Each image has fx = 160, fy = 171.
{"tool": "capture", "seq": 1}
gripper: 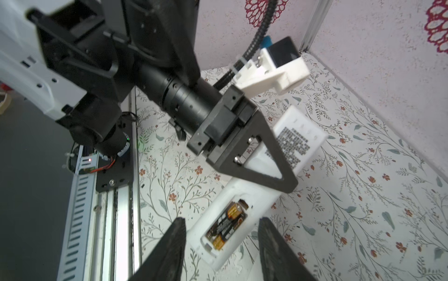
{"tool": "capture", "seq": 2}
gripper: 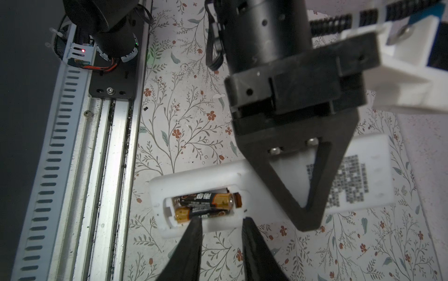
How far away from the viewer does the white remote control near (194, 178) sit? Roughly 0.119 meters.
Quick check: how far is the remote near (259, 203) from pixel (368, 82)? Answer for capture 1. Roughly 0.634 meters.
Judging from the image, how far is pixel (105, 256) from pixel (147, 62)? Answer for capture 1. Roughly 0.318 meters.
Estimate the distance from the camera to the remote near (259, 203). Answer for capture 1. Roughly 0.161 meters.
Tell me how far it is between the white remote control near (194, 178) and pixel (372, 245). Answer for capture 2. Roughly 0.470 meters.
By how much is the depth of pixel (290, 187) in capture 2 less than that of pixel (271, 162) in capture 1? 0.051 meters.
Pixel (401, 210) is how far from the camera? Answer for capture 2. Roughly 0.394 meters.
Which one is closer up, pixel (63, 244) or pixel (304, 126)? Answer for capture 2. Pixel (304, 126).
